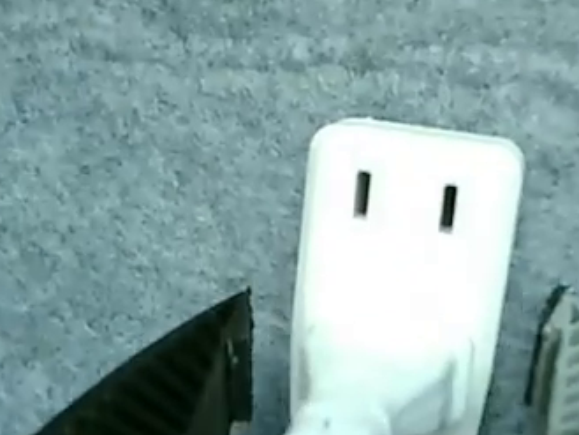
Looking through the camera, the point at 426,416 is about 11 cm away.
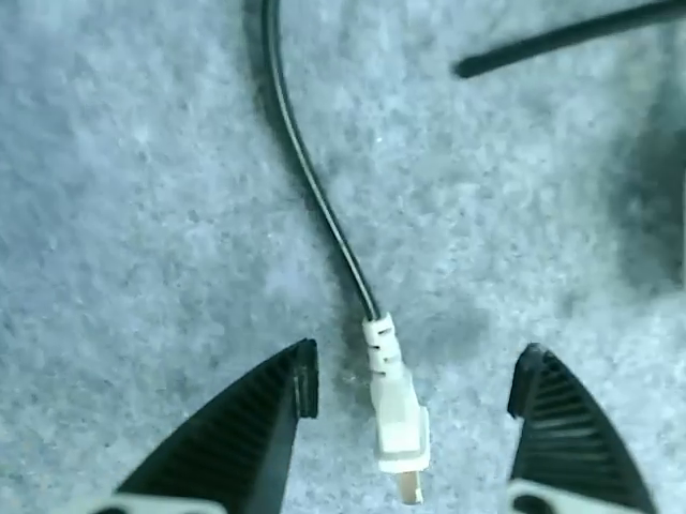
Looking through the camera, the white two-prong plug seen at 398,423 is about 13 cm away.
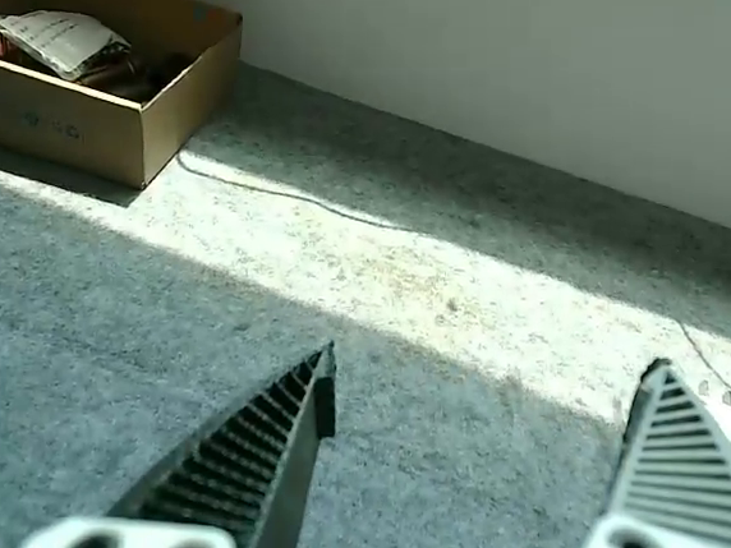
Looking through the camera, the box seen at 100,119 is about 29 cm away.
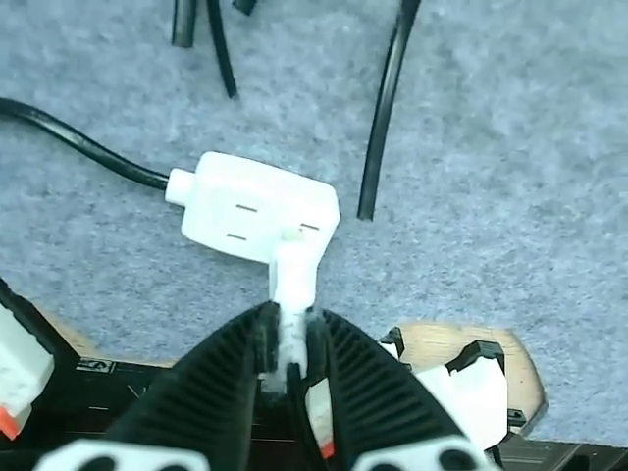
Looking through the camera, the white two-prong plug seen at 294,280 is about 13 cm away.
